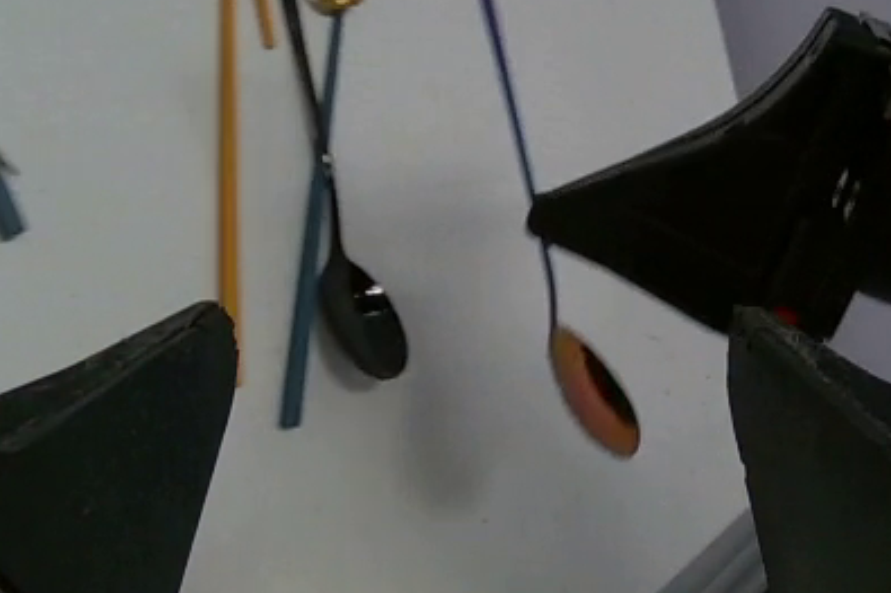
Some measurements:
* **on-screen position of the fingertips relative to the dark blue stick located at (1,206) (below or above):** below
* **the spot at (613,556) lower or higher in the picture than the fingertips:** lower
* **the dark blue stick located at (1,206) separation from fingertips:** 191 millimetres
